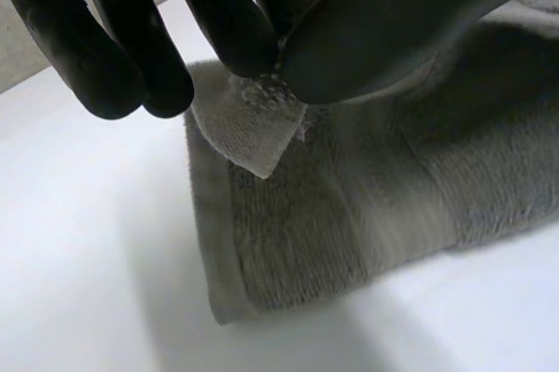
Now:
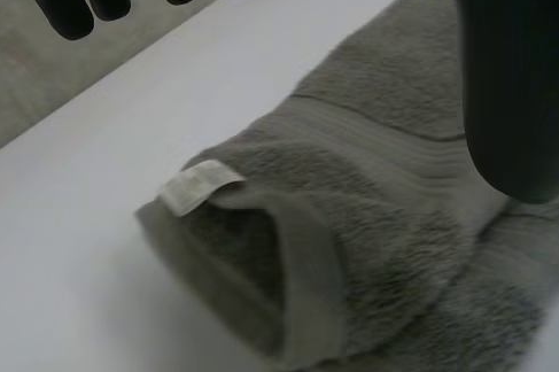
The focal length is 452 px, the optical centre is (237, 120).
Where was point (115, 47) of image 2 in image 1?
out of view
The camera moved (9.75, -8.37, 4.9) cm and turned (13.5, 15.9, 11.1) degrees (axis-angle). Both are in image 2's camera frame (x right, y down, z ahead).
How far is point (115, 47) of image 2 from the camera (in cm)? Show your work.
Match in image 1: out of view, so can't triangulate
Estimated depth ≈ 68.6 cm
